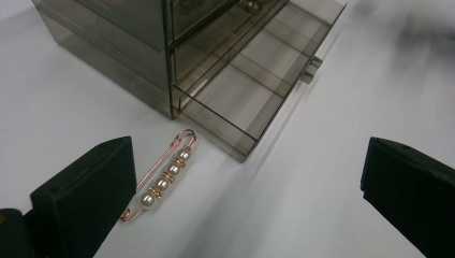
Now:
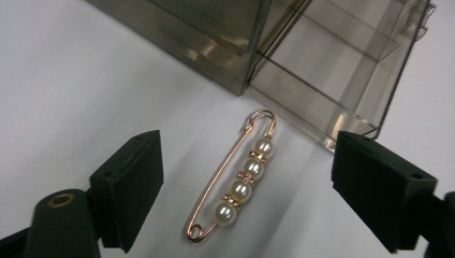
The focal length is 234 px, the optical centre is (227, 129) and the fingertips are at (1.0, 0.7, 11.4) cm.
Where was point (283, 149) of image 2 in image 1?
[202, 158]
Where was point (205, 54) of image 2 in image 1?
[146, 90]
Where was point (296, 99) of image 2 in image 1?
[216, 124]
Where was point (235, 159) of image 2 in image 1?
[164, 164]
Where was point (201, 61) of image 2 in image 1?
[147, 95]
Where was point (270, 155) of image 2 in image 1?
[190, 161]
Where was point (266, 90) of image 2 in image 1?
[194, 117]
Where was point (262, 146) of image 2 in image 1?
[182, 154]
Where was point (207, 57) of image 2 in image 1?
[148, 92]
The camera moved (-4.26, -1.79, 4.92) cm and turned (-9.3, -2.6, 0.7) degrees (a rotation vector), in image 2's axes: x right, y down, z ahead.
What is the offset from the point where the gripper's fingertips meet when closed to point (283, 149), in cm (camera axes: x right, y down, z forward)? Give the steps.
Match in image 1: (202, 158)
Lens distortion: small
With the camera's turn undone = (202, 158) rotated by (9.3, 2.6, -0.7) degrees = (213, 120)
Shift in x = 213 − 283 = -70 px
Pixels from centre = 213 − 227 = -14 px
Depth = (focal length × move right − pixels from centre × move ahead) / shift = (234 × (-4.26) − (-14) × 4.92) / (-70) = (-996.84 − (-68.88)) / (-70) = -927.96 / (-70) = 13.3 cm
Right of the camera = (x − centre x) × depth / focal length = (283 − 227) × 13.3 / 234 = 3.2 cm
Down from the camera = (y − centre y) × depth / focal length = (149 − 129) × 13.3 / 234 = 1.1 cm
From the fingertips = (right, down, depth) − fingertips = (3.2, 1.1, 13.3) − (1.0, 0.7, 11.4) = (2.2, 0.4, 1.9) cm
Is that point where the fingertips would close? no
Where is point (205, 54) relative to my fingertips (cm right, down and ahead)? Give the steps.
Match in image 1: (146, 90)
Lens distortion: small
With the camera's turn undone = (146, 90) rotated by (9.3, 2.6, -0.7) degrees = (154, 51)
Shift in x = 154 − 205 = -51 px
Pixels from centre = 154 − 227 = -73 px
Depth = (focal length × move right − pixels from centre × move ahead) / shift = (234 × (-4.26) − (-73) × 4.92) / (-51) = (-996.84 − (-359.16)) / (-51) = -637.68 / (-51) = 12.5 cm
Right of the camera = (x − centre x) × depth / focal length = (205 − 227) × 12.5 / 234 = -1.2 cm
Down from the camera = (y − centre y) × depth / focal length = (54 − 129) × 12.5 / 234 = -4.0 cm
From the fingertips = (right, down, depth) − fingertips = (-1.2, -4.0, 12.5) − (1.0, 0.7, 11.4) = (-2.2, -4.7, 1.1) cm
Is that point where the fingertips would close? no
